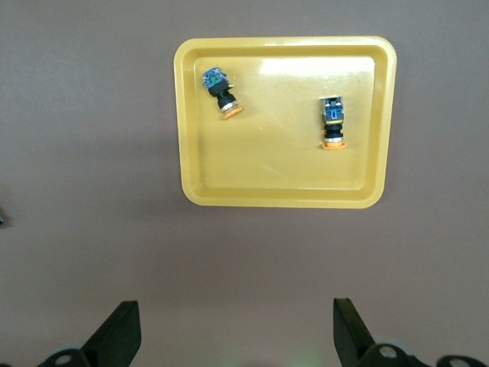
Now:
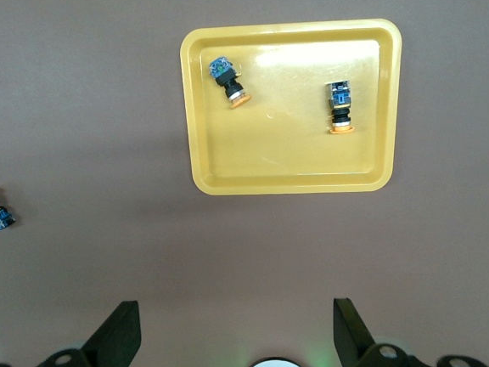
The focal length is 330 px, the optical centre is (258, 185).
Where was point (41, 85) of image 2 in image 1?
[34, 88]
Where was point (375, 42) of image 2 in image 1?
[370, 59]
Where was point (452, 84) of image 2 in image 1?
[446, 104]
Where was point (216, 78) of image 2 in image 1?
[209, 88]
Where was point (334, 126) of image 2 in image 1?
[326, 141]
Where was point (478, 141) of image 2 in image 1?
[471, 162]
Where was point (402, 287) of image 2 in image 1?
[391, 306]
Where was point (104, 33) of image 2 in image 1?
[99, 39]
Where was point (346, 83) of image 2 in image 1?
[340, 99]
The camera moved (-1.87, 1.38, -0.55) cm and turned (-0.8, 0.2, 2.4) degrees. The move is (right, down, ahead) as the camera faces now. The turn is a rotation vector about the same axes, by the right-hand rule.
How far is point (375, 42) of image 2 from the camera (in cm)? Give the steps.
In image 1: (370, 59)
Lens distortion: small
Corrected for the turn = (370, 59) rotated by (0.8, -0.2, -2.4) degrees = (364, 49)
Shift in x = 364 - 375 = -11 px
Pixels from centre = 364 - 258 = 106 px
Depth = (focal length · move right - pixels from centre · move ahead) / shift = (330 · (-1.87) - 106 · (-0.55)) / (-11) = (-617.1 - (-58.3)) / (-11) = -558.8 / (-11) = 50.8 cm
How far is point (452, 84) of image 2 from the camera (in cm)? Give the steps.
In image 1: (446, 104)
Lens distortion: small
Corrected for the turn = (446, 104) rotated by (0.8, -0.2, -2.4) degrees = (442, 91)
Shift in x = 442 - 452 = -10 px
Pixels from centre = 442 - 258 = 184 px
Depth = (focal length · move right - pixels from centre · move ahead) / shift = (330 · (-1.87) - 184 · (-0.55)) / (-10) = (-617.1 - (-101.2)) / (-10) = -515.9 / (-10) = 51.6 cm
